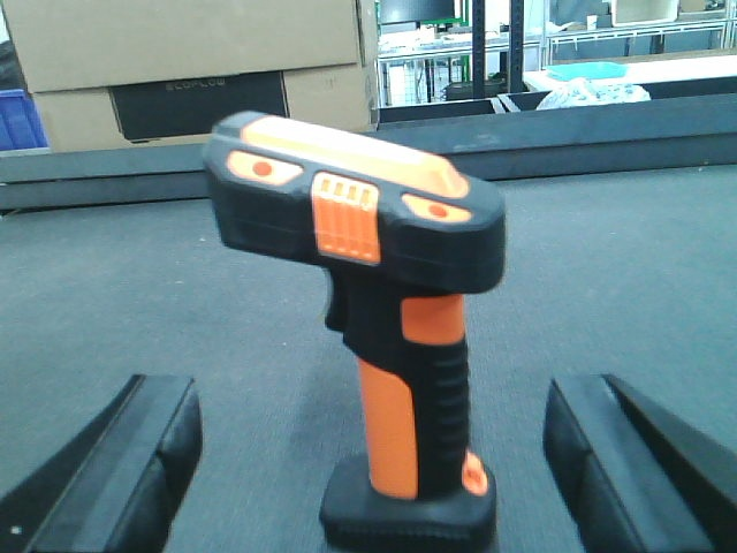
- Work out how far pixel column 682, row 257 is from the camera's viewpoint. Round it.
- 50 centimeters.
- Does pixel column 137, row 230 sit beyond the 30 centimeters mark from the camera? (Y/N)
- Y.
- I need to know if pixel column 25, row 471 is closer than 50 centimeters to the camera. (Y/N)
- Y.
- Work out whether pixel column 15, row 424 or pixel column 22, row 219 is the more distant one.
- Pixel column 22, row 219.
